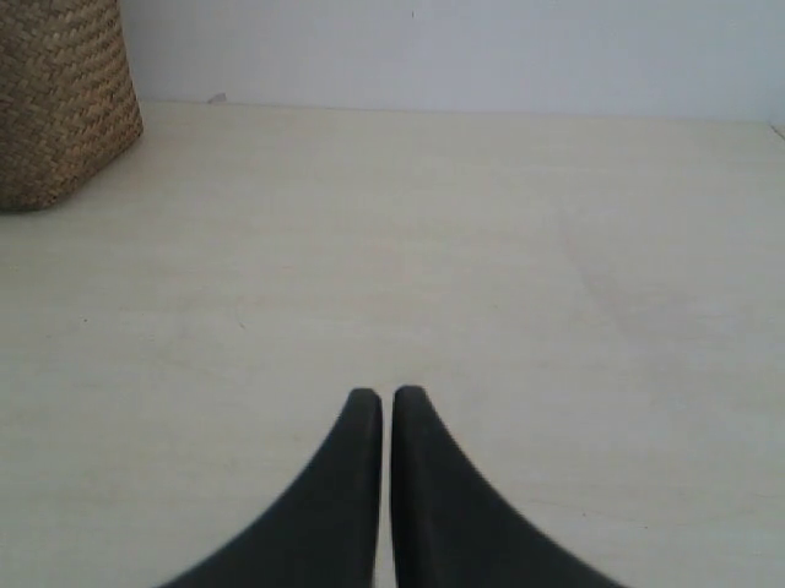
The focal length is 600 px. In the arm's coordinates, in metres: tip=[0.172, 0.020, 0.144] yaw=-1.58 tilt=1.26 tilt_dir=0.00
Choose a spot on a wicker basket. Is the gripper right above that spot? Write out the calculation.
Wicker basket: pixel (69, 109)
Going straight down, the gripper lands: below the picture
Gap right in the picture ≈ -0.238 m
Gap up in the picture ≈ 0.360 m
Picture right, in the arm's axes = (cos(yaw), sin(yaw)) = (cos(-1.58), sin(-1.58)) = (-0.009, -1.000)
Picture up, in the arm's axes = (-sin(yaw), cos(yaw)) = (1.000, -0.009)
Move = gap right × picture right + gap up × picture up = -0.238 × (-0.009, -1.000) + 0.360 × (1.000, -0.009) = (0.362, 0.235) m
Goal = tip + move = (0.172, 0.020) + (0.362, 0.235) = (0.534, 0.255) m
Length of the move = √(0.362² + 0.235²) = 0.432 m
Lined up (within 0.02 m)? 0.432 ≥ 0.02, so no
